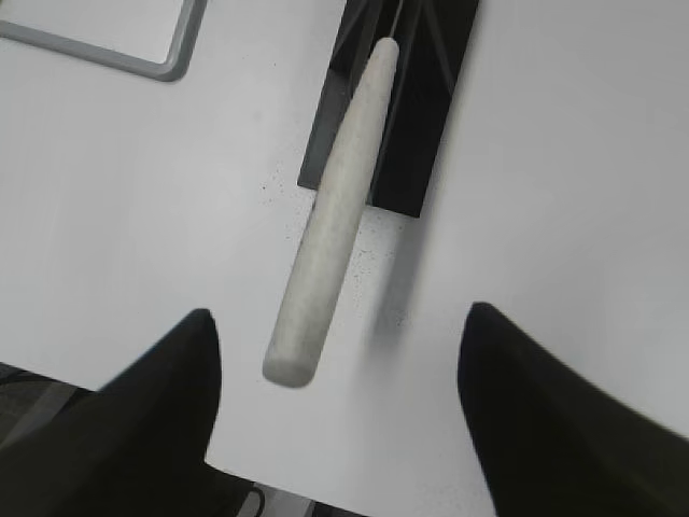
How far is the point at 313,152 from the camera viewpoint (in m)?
0.314

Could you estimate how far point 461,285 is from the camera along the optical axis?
313mm

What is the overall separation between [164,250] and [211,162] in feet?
0.202

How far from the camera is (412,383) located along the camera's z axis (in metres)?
0.318

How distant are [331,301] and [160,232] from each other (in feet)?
0.616

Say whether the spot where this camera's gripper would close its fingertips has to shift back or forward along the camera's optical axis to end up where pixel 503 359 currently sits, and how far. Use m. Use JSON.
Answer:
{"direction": "back", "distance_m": 0.027}

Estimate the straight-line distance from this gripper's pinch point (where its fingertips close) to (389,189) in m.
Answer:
0.198

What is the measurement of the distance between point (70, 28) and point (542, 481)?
1.154 ft

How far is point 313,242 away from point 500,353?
88 mm

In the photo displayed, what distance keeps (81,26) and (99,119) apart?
0.182 ft

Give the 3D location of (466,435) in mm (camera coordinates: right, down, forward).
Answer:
(72, 118, 317)

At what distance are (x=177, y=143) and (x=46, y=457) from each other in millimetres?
278

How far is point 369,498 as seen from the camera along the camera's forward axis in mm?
324

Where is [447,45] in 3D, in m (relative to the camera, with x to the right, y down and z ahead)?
(0.058, -0.111, 0.307)

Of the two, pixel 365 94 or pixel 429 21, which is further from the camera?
pixel 429 21

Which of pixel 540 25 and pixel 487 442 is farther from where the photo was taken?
pixel 540 25

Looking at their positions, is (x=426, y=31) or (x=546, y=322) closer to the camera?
(x=426, y=31)

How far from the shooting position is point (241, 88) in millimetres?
320

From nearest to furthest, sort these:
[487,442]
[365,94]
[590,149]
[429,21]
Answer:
[487,442] < [365,94] < [429,21] < [590,149]

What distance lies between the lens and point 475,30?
1.014 ft

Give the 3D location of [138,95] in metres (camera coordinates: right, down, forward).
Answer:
(-0.127, -0.087, 0.324)

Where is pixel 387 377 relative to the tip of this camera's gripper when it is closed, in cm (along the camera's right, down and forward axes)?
(2.6, 5.8, 19.8)

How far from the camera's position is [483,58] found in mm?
309

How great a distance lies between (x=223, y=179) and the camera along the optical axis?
12.68 inches

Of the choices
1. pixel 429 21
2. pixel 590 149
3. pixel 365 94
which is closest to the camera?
pixel 365 94

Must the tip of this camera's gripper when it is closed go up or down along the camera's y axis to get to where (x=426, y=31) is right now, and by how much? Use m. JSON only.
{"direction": "up", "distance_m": 0.116}

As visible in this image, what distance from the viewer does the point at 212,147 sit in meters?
0.322
